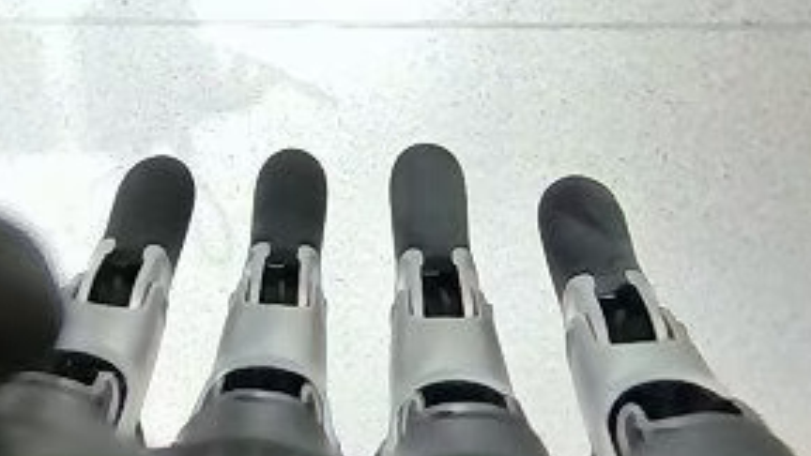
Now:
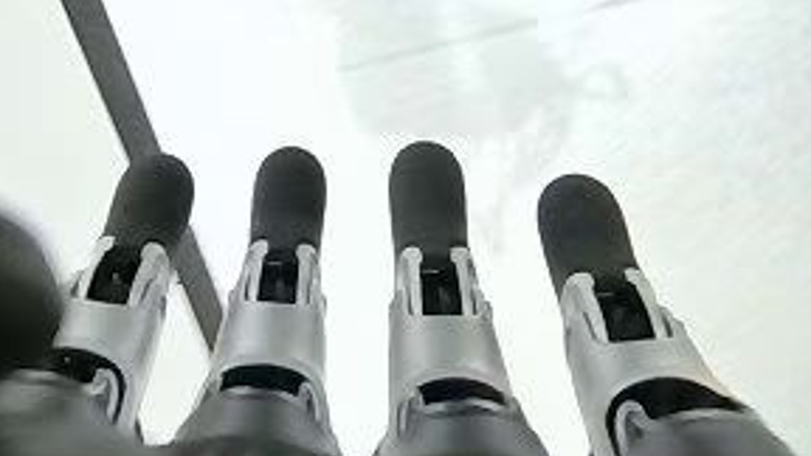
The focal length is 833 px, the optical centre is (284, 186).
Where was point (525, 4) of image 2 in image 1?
[131, 2]
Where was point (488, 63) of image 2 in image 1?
[86, 54]
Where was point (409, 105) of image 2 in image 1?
out of view
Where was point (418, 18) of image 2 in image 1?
out of view
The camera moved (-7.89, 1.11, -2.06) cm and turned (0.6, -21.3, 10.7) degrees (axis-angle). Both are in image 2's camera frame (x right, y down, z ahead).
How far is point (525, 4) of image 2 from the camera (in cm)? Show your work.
Match in image 1: (131, 2)
Lens distortion: small
Corrected for the turn = (131, 2) rotated by (-0.6, 21.3, -10.7) degrees = (412, 15)
Shift in x = 412 - 525 = -113 px
Pixels from centre = 412 - 284 = 128 px
Depth = (focal length * move right - pixels from centre * move ahead) / shift = (833 * (-7.89) - 128 * (-2.06)) / (-113) = (-6572.37 - (-263.68)) / (-113) = -6308.69 / (-113) = 55.8 cm
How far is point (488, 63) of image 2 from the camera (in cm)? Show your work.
Match in image 1: (86, 54)
Lens distortion: small
Corrected for the turn = (86, 54) rotated by (-0.6, 21.3, -10.7) degrees = (378, 75)
Shift in x = 378 - 488 = -110 px
Pixels from centre = 378 - 284 = 94 px
Depth = (focal length * move right - pixels from centre * move ahead) / shift = (833 * (-7.89) - 94 * (-2.06)) / (-110) = (-6572.37 - (-193.64)) / (-110) = -6378.73 / (-110) = 58.0 cm
